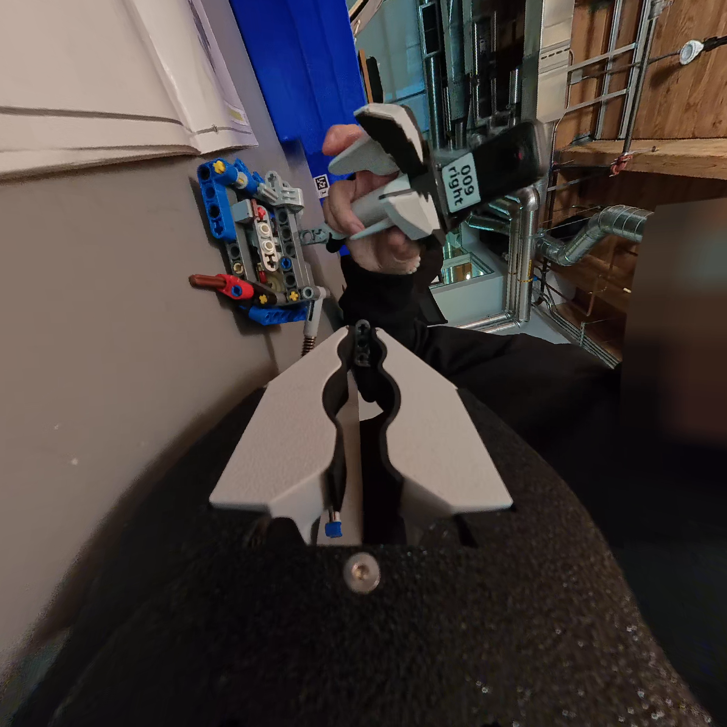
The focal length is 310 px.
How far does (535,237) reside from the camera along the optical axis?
3.351m

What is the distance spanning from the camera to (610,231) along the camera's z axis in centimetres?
246.9

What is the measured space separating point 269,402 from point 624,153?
11.412ft

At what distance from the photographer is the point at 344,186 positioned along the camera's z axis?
262 millimetres

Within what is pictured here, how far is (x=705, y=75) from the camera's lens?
2.246 m

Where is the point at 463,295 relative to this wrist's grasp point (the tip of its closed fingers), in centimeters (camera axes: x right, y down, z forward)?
(139.3, -93.1, 408.9)

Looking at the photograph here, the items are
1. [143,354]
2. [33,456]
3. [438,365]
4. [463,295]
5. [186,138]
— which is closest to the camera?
[33,456]

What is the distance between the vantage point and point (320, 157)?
25.05 inches

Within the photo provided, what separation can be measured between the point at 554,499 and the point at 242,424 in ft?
0.253

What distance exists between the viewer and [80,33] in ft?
0.263

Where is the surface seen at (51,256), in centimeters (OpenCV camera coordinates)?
(-7.2, -2.5, 7.1)

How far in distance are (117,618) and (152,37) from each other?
0.198 meters

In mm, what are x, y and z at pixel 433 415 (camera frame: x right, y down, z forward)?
(20, 15, 87)

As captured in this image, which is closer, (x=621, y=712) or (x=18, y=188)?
(x=621, y=712)

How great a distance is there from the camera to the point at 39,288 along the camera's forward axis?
0.219ft

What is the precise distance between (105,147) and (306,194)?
40.1 cm

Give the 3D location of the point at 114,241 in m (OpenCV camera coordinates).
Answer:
(-0.073, -0.036, 0.089)

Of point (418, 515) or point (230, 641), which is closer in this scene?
point (230, 641)

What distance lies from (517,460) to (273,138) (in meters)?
0.385

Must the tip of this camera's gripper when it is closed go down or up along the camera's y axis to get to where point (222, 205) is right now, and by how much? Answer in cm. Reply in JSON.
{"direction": "up", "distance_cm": 5.8}

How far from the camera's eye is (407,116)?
7.63 inches

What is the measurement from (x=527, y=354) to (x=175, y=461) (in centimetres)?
42.4

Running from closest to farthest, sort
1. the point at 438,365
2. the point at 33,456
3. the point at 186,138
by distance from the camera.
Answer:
the point at 33,456, the point at 186,138, the point at 438,365

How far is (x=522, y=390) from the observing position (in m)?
0.359

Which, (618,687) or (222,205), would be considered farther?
(222,205)

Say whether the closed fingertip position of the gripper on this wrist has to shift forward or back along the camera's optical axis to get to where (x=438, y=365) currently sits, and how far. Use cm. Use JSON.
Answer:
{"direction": "forward", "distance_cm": 29.2}

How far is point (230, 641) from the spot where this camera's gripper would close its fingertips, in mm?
124
